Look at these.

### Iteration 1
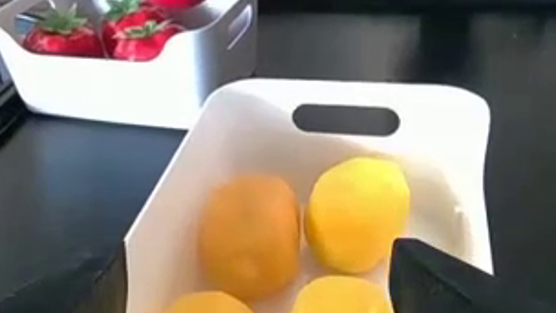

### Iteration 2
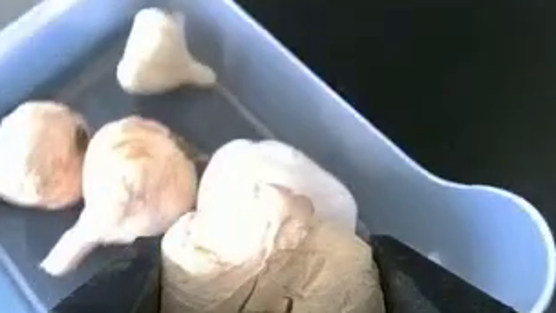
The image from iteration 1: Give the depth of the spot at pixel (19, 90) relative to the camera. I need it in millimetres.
Around 458 millimetres.
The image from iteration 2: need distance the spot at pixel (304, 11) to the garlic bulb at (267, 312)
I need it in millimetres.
Around 215 millimetres.
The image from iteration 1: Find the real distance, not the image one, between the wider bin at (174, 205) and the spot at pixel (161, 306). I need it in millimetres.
Around 46 millimetres.
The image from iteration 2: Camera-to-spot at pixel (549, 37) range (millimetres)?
Around 277 millimetres.
